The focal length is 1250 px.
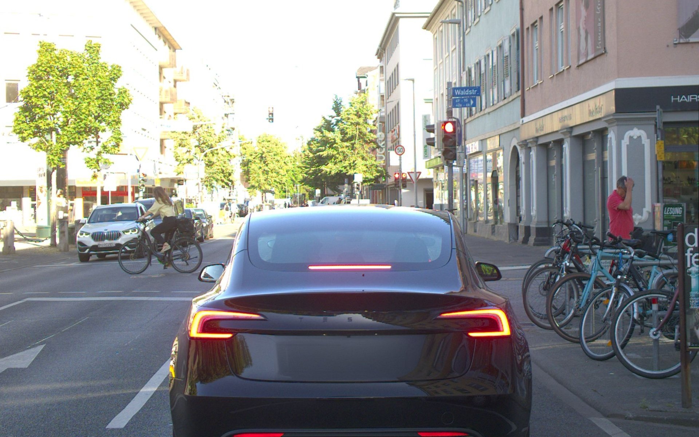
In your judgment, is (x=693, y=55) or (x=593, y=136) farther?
(x=593, y=136)

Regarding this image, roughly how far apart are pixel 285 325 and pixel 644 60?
892 inches

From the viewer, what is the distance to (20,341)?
13639 mm

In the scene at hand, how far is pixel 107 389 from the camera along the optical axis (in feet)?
32.6

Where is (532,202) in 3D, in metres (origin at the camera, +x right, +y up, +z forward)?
(5.84, 0.37, 39.27)

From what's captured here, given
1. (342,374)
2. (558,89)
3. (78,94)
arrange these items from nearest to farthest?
(342,374) → (558,89) → (78,94)

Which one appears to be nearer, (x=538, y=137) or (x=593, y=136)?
(x=593, y=136)

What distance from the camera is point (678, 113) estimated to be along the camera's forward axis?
2692 centimetres

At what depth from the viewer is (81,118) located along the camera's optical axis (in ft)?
146

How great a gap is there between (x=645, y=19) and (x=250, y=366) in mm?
23021

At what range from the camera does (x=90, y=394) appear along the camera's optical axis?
967cm

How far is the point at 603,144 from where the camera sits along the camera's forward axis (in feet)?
106

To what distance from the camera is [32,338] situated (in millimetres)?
13803

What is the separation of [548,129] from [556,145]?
703 millimetres

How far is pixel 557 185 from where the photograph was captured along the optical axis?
37.2 m

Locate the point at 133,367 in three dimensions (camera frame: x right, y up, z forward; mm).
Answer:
(-1940, -1378, 11296)

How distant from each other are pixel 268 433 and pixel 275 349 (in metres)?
0.38

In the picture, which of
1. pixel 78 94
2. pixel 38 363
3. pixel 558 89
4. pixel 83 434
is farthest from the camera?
pixel 78 94

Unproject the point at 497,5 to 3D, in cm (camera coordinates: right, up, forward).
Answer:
(579, 797, 4797)

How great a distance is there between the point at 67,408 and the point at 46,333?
5529 mm

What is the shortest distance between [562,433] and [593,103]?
2359 cm

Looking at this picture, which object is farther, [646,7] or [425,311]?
[646,7]

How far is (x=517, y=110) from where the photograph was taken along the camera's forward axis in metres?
43.3
